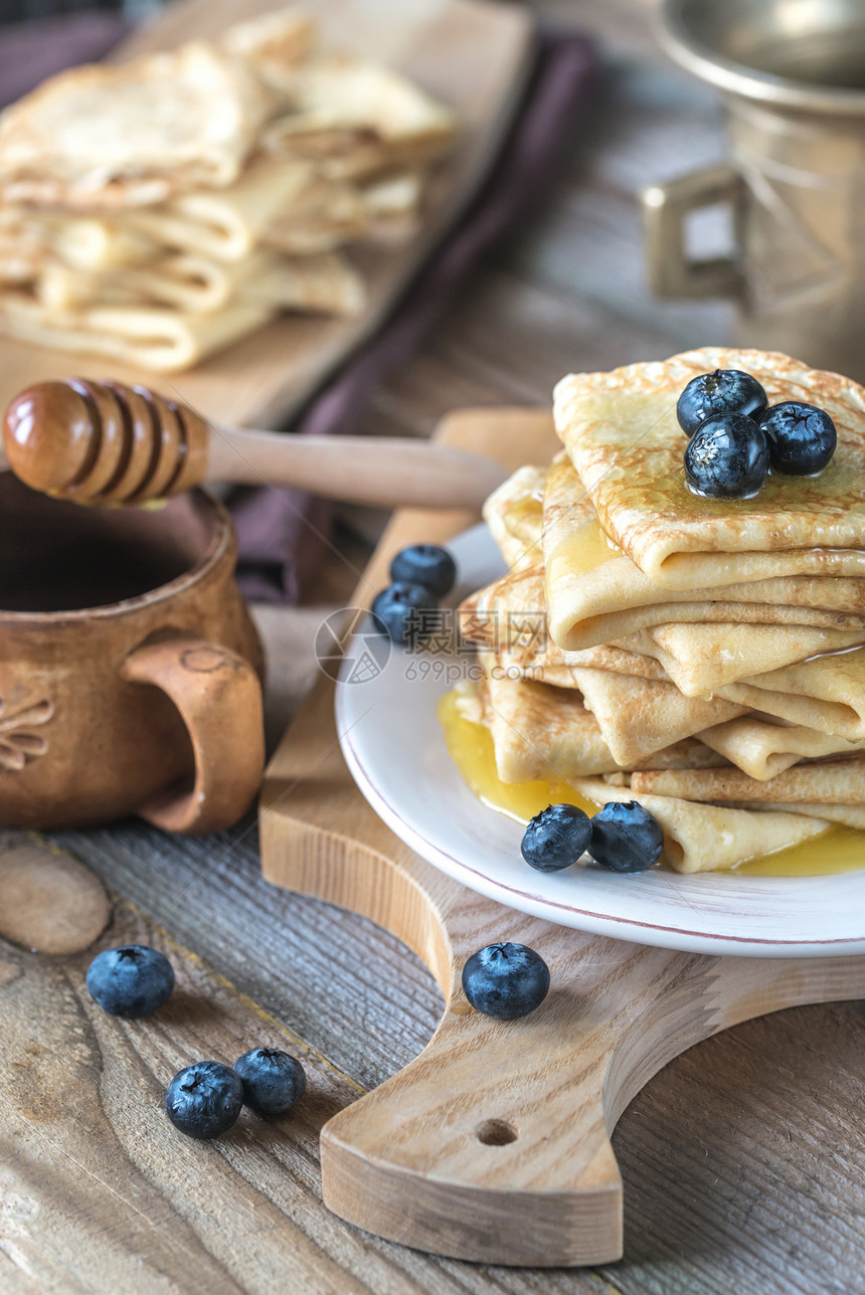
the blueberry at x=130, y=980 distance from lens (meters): 0.390
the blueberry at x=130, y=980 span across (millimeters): 17
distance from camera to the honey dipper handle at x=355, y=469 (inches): 18.2
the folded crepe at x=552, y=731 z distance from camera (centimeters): 39.9
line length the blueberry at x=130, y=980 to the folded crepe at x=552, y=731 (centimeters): 9.4
